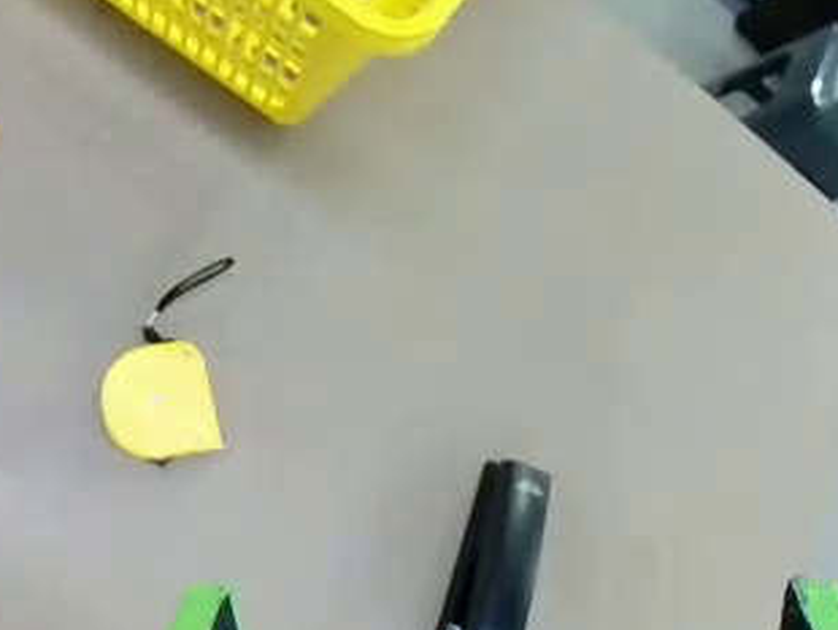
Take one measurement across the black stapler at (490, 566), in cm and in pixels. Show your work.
Actual size ~ 4.5 cm
Edges: (456, 557), (534, 579)
Size in the image = sqrt((534 - 456)**2 + (579 - 557)**2) = 81 px
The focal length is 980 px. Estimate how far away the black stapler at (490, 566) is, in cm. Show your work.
Depth = focal length * actual size / size in the image = 980 * 4.5 / 81 = 54.4 cm
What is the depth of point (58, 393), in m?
0.479
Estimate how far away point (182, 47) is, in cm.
52.8
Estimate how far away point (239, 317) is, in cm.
53.0
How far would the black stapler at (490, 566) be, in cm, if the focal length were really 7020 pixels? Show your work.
Depth = focal length * actual size / size in the image = 7020 * 4.5 / 81 = 390.0 cm
